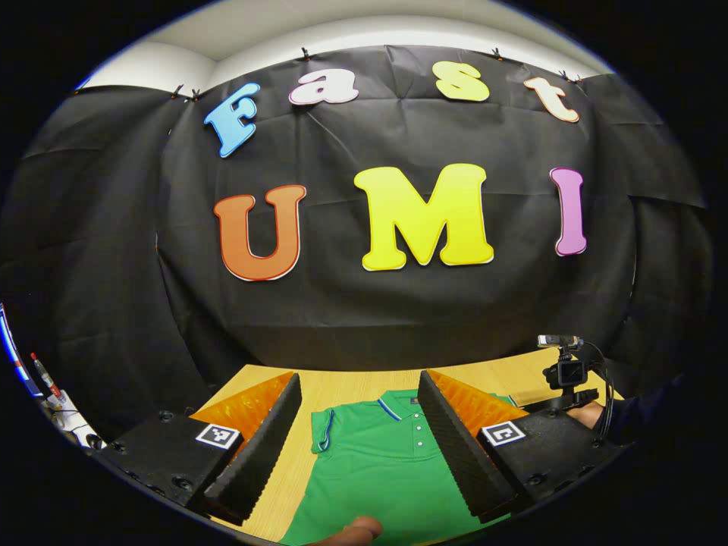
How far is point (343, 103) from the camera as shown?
1.878ft

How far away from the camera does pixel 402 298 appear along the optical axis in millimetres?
614

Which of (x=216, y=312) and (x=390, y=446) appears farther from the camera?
(x=216, y=312)

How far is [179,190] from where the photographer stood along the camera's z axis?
23.56 inches

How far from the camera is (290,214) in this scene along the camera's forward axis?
628 millimetres

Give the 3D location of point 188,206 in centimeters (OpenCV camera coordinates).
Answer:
(-57.8, -25.3, 62.0)

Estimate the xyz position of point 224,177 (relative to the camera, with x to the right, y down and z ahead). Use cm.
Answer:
(-45.8, -36.3, 64.9)

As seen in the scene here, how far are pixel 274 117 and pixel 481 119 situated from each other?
2.171 ft

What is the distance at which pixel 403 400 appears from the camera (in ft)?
1.69

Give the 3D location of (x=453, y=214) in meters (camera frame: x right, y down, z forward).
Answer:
(0.228, -0.172, 0.576)

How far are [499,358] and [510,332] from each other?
0.344 ft

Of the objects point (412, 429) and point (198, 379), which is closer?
point (412, 429)

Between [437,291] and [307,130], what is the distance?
2.152 ft

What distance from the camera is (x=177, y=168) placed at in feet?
1.92

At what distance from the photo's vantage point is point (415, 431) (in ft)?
1.32

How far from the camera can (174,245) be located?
1.993 ft

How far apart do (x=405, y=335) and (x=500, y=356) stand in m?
0.33

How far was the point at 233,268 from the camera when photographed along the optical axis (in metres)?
0.66

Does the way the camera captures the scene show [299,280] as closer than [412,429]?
No

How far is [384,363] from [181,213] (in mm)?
844

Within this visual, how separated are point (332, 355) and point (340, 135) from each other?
72.7 centimetres
